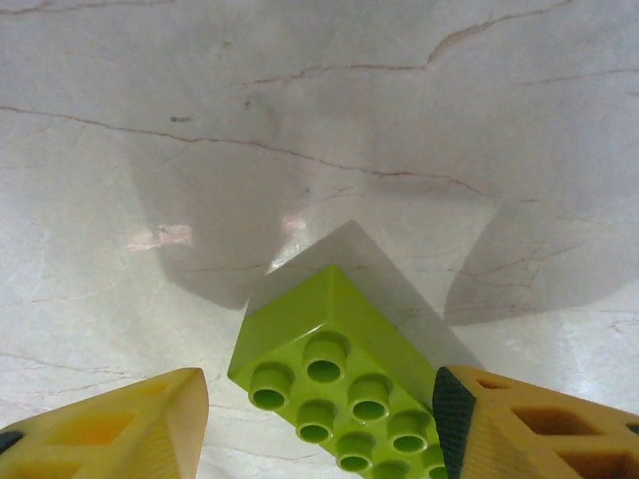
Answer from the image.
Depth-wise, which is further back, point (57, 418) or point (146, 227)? point (146, 227)
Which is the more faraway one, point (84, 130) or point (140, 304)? point (140, 304)
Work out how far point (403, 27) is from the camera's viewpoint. 6.7 centimetres
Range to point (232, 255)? 9.6 centimetres
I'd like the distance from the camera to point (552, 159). 7.8 centimetres
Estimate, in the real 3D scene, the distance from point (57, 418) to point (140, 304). 4.2 centimetres
